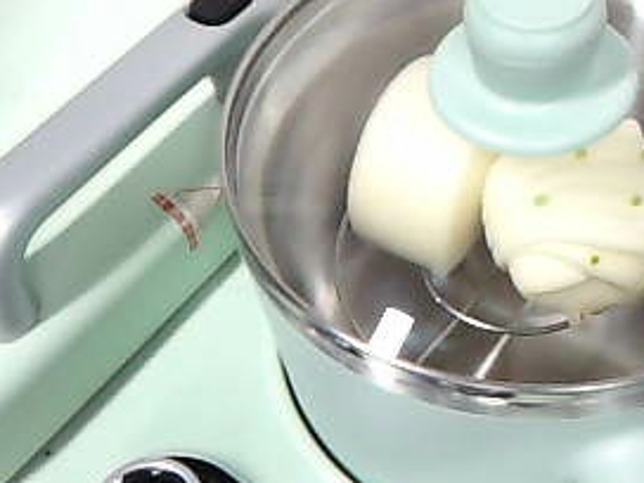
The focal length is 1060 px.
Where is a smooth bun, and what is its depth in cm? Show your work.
Position in the image: (417, 171)
Edges: (358, 147), (485, 178)
Span in pixels = √((485 - 358)² + (178 - 147)²) = 131 px
Actual span ≈ 3.7 cm
Depth = focal length × actual span / span in pixels = 1060 × 3.7 / 131 = 29.9 cm
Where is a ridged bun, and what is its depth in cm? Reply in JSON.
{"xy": [593, 226], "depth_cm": 27.1}
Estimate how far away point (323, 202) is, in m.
0.300
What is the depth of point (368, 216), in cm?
30.2
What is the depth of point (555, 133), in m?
0.244
